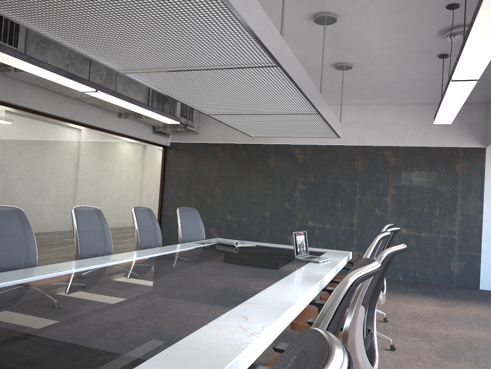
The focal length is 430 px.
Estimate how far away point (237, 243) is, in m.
5.383
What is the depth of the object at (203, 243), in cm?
527.1
